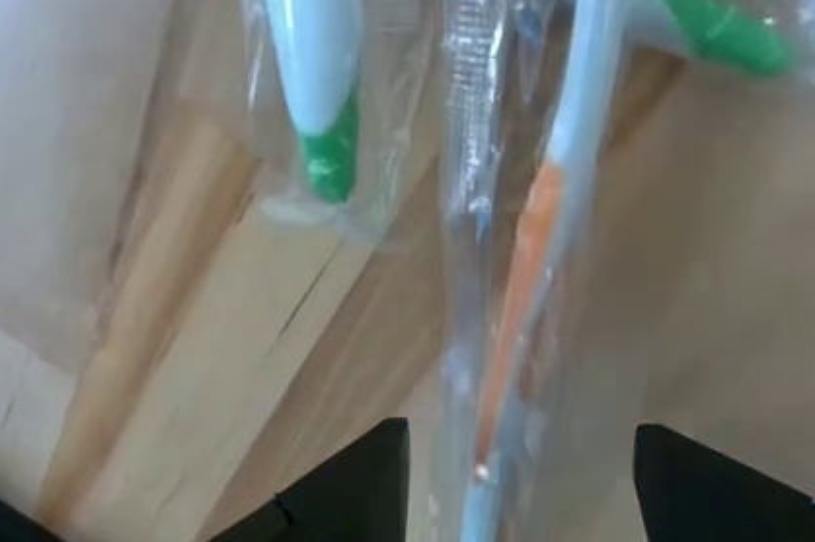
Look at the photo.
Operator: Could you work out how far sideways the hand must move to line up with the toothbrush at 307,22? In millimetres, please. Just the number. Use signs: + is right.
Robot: -29
